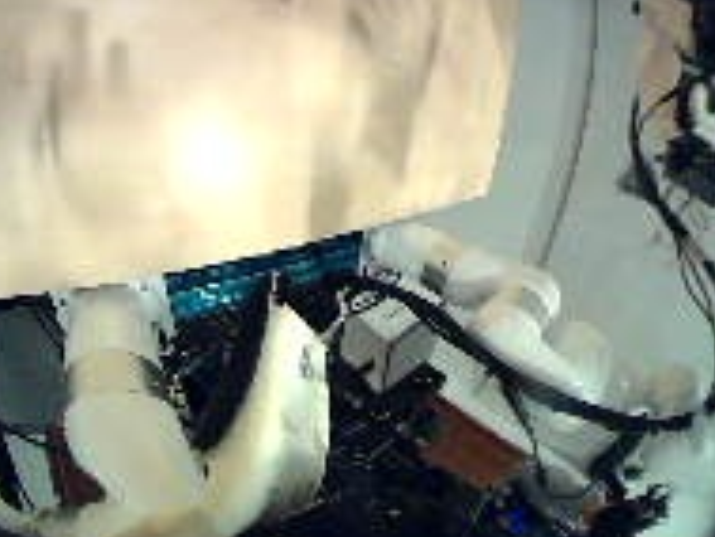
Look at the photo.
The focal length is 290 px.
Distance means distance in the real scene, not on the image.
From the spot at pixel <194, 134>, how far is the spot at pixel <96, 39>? They're about 4.7 inches apart.
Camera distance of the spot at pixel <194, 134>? That's 8.4 inches.
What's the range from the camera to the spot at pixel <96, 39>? The spot at pixel <96, 39> sits about 4.5 inches away.
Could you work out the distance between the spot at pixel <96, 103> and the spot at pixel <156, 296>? They're about 8.8 inches apart.
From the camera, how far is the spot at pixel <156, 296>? It's 11.8 inches away.
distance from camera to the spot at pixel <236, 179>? About 10.4 inches from the camera.
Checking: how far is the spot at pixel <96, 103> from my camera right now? Somewhere near 5.7 inches.
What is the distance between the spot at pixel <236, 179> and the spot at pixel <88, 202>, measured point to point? roughly 5.6 inches
